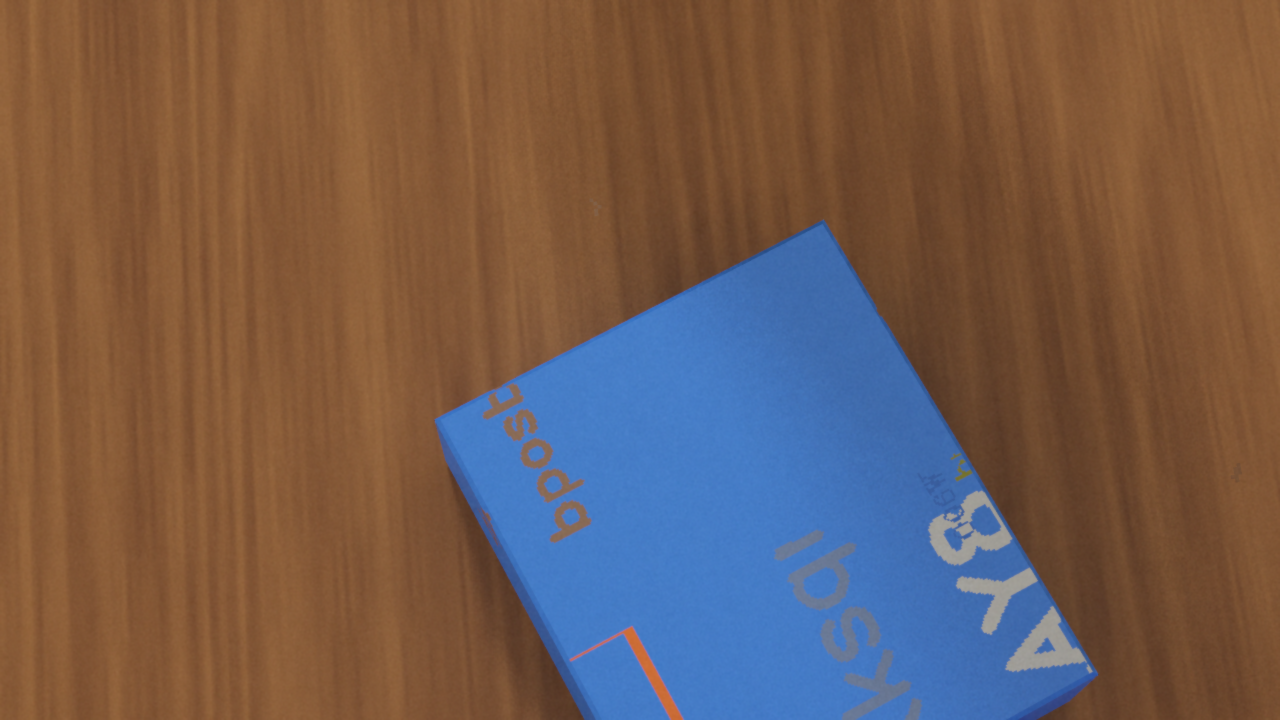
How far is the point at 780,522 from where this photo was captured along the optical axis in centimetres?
38.6

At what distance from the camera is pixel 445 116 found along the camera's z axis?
437mm

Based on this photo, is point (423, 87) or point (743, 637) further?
point (423, 87)

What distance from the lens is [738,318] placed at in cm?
39.6

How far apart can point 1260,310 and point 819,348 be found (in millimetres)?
88

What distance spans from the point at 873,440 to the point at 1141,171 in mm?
84

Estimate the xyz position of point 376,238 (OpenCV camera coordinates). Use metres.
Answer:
(-0.047, -0.022, 0.430)

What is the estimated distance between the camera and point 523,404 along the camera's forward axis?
1.285 ft

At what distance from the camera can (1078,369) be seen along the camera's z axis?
1.389 feet

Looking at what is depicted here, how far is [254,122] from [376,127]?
0.022 meters

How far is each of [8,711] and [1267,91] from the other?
250 millimetres

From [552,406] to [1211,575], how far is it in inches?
4.68

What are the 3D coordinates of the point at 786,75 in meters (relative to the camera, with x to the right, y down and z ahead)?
(0.027, -0.052, 0.440)

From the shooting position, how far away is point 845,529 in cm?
38.6

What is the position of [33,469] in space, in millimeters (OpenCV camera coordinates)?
(-106, 19, 416)

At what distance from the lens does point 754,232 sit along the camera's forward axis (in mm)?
431

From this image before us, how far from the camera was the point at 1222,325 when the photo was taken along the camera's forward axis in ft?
1.397

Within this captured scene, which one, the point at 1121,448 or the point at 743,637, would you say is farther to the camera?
the point at 1121,448

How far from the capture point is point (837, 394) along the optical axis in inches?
15.45

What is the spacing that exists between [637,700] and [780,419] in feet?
0.170
